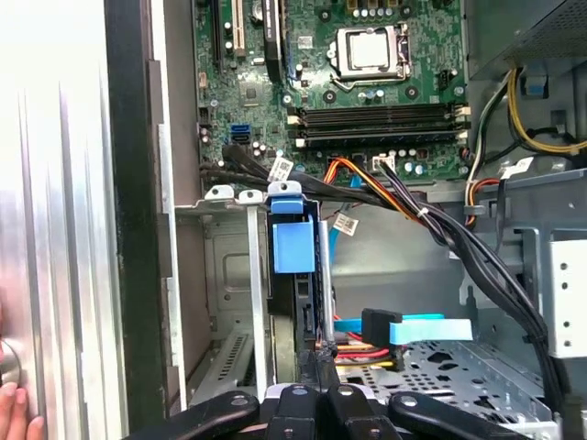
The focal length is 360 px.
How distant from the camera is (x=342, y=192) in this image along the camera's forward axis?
0.874ft

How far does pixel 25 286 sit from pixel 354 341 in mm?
327

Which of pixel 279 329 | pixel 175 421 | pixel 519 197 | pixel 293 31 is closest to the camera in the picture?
pixel 175 421

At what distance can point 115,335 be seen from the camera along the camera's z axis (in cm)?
34.9

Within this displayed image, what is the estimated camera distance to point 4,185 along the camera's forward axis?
13.60 inches

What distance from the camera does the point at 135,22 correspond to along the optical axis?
17.2 centimetres

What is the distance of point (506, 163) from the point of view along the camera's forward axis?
0.338 metres

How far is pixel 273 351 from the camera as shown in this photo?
19.5 cm

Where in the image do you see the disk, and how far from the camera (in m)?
[300, 303], 0.195 m

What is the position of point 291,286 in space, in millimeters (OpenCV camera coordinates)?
(-1, 33, 195)

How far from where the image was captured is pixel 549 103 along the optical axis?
341 mm

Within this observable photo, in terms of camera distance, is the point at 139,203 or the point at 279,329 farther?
the point at 279,329

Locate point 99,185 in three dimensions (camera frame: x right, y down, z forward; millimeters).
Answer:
(-187, -37, 347)

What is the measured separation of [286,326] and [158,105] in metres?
0.131

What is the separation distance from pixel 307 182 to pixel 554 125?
25.7cm

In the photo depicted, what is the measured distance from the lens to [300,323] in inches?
7.66

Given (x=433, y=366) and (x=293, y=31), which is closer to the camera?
(x=433, y=366)

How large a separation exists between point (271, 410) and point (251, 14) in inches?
12.91
